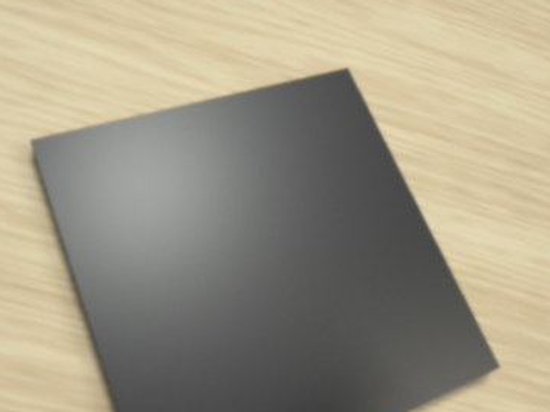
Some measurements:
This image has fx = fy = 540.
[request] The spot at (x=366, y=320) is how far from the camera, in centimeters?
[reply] The spot at (x=366, y=320) appears at a camera distance of 12.1 cm.
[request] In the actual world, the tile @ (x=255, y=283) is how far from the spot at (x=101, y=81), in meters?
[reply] The tile @ (x=255, y=283) and the spot at (x=101, y=81) sit about 0.061 m from each other.
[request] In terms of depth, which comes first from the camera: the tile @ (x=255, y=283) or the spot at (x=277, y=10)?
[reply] Of the tile @ (x=255, y=283) and the spot at (x=277, y=10), the camera is closer to the tile @ (x=255, y=283).
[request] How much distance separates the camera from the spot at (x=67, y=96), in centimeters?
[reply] Along the camera's viewing axis, the spot at (x=67, y=96) is 12.5 cm out.
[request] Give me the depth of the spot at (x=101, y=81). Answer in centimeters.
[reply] From where the picture was taken, the spot at (x=101, y=81) is about 12.9 cm away.
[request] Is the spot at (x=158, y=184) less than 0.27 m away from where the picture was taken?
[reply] Yes.
